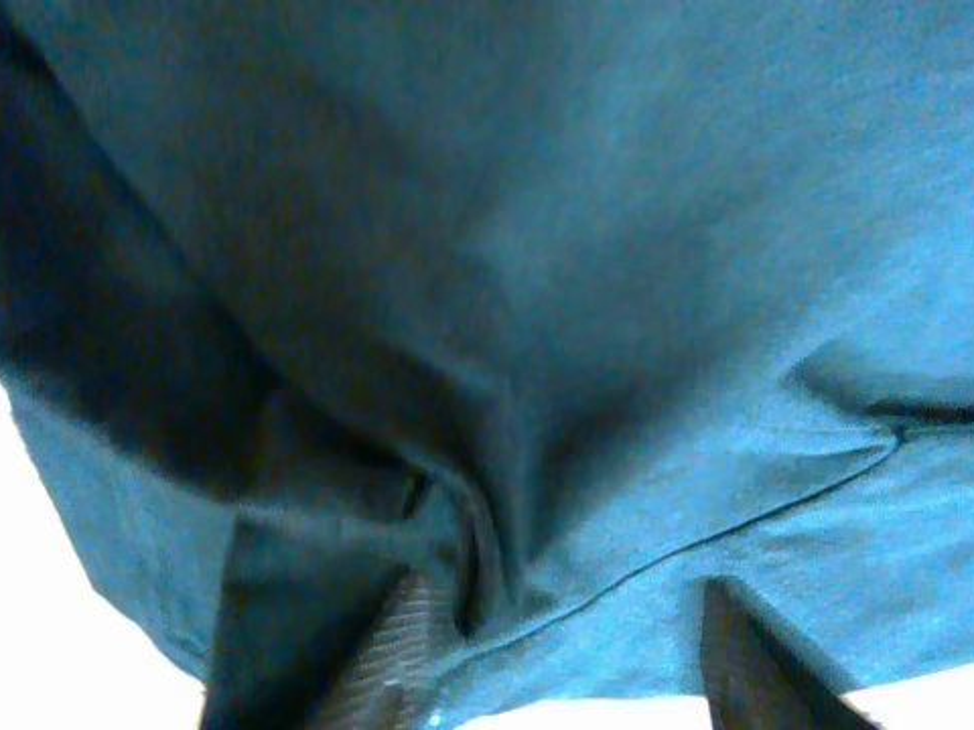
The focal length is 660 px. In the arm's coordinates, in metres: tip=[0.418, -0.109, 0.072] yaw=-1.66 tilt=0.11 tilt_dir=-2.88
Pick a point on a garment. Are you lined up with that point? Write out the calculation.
Garment: at (589, 305)
Spot straight below the gripper: (551, 363)
Error right in the image ~ 0.008 m
Error up in the image ~ 0.015 m
Image right, in the arm's axes = (cos(yaw), sin(yaw)) = (cos(-1.66), sin(-1.66)) = (-0.089, -0.996)
Image up, in the arm's axes = (-sin(yaw), cos(yaw)) = (0.996, -0.089)
Move = error right * image right + error up * image up = 0.008 * (-0.089, -0.996) + 0.015 * (0.996, -0.089) = (0.014, -0.009) m
Goal = tip + move = (0.418, -0.109) + (0.014, -0.009) = (0.432, -0.118) m
Length of the move = sqrt(0.014**2 + (-0.009)**2) = 0.017 m
Lined up (within 0.02 m)? 0.017 < 0.02, so yes
